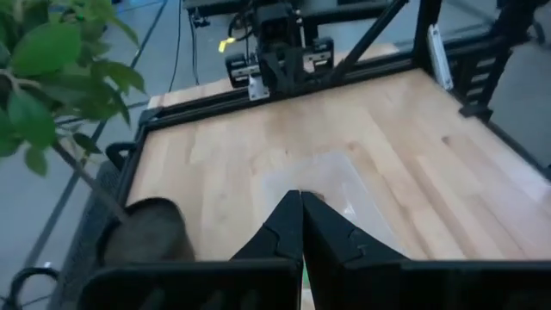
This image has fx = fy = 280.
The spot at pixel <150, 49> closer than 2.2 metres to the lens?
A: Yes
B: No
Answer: B
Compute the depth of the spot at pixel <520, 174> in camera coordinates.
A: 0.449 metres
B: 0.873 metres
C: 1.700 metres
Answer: A
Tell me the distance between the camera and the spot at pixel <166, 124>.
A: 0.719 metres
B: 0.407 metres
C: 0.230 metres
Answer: A
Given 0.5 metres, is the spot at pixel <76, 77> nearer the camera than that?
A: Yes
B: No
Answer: A
